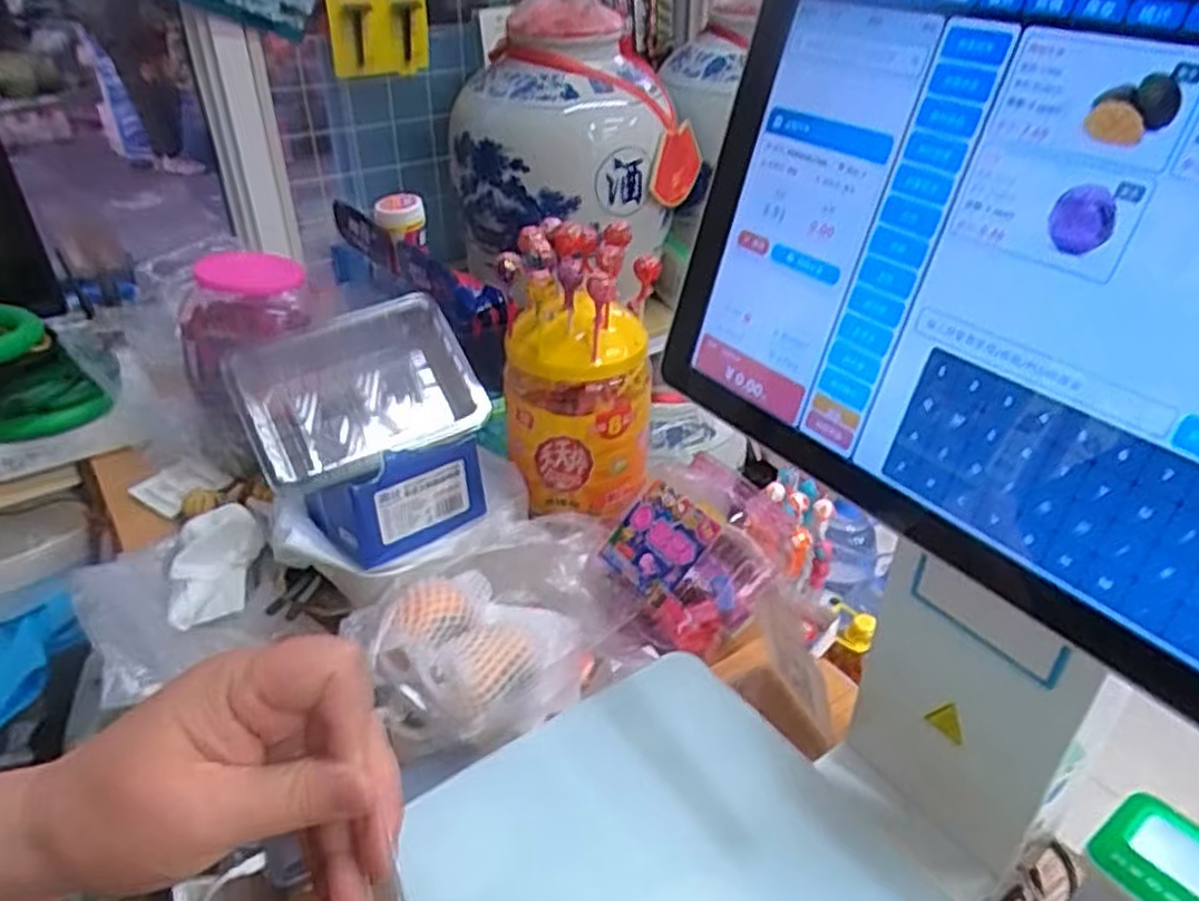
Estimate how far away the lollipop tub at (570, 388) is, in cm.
79.3
